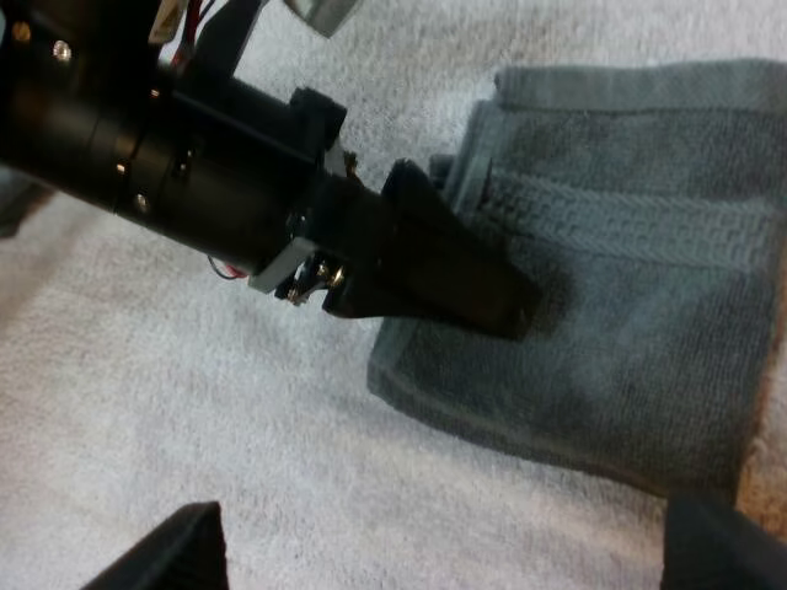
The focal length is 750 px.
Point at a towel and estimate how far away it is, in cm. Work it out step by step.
Location: (641, 307)
Edges: (544, 461), (653, 68)
Span in the image = √((653 - 544)² + (461 - 68)²) = 408 px
Physical span ≈ 17.1 cm
Distance from the camera = focal length × physical span / span in the image = 750 × 17.1 / 408 = 31.4 cm
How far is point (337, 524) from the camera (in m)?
0.349
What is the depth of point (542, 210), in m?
0.322
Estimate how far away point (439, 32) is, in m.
0.371
